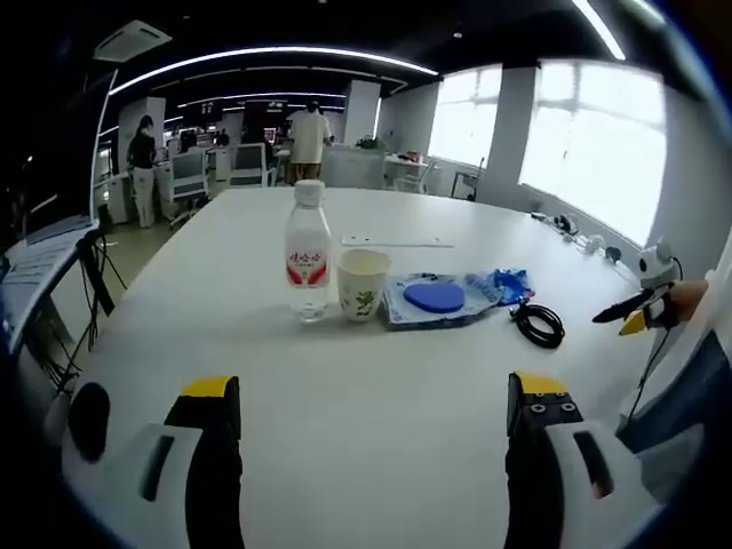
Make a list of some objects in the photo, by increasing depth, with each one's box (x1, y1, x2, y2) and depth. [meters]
- clear plastic water bottle: [286, 180, 331, 323], 0.244 m
- white paper cup: [337, 249, 391, 323], 0.277 m
- coiled black cable: [510, 300, 565, 349], 0.359 m
- blue oval object: [404, 283, 466, 313], 0.375 m
- blue plastic package: [492, 269, 535, 307], 0.451 m
- white ruler: [341, 234, 454, 248], 0.547 m
- black monitor: [180, 130, 197, 153], 1.894 m
- office chair: [168, 150, 209, 230], 2.007 m
- office chair: [229, 143, 276, 188], 2.181 m
- office chair: [449, 157, 485, 201], 2.783 m
- office chair: [393, 160, 436, 194], 2.816 m

